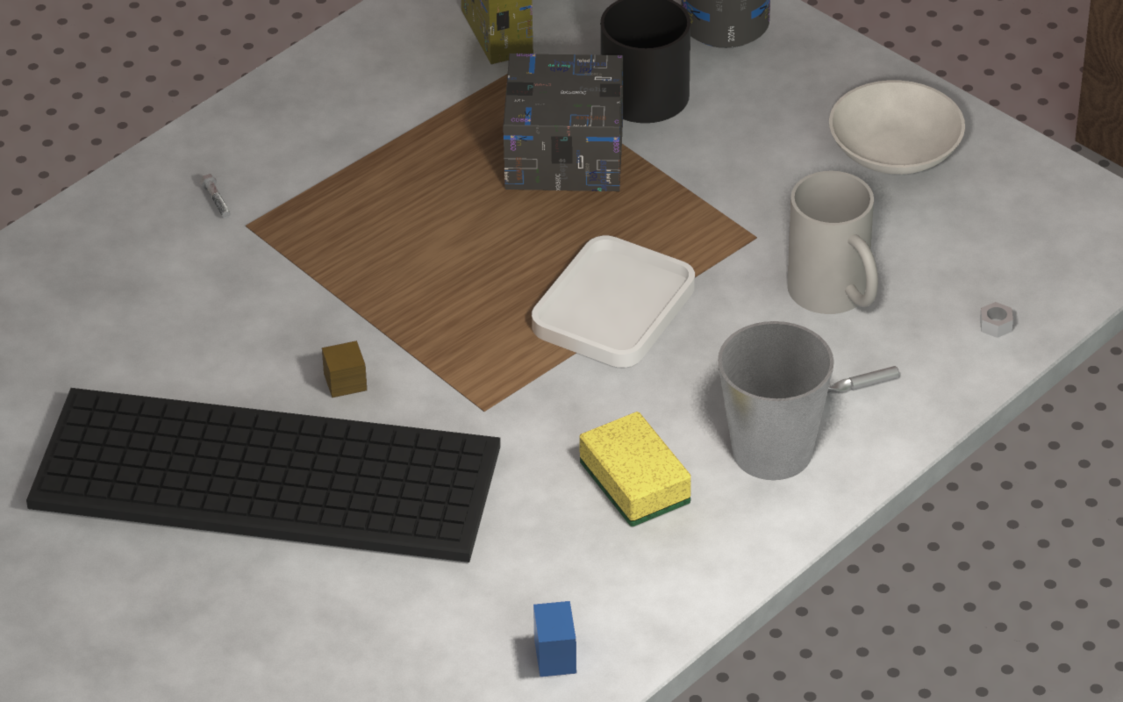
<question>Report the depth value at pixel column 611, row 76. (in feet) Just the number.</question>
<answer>10.3</answer>
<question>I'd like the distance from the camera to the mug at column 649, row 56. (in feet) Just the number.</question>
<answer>10.4</answer>
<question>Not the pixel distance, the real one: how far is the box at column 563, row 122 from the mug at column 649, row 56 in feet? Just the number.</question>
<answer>0.4</answer>
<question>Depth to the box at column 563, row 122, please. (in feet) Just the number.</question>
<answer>10.2</answer>
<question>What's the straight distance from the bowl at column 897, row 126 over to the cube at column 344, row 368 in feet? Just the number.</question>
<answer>1.9</answer>
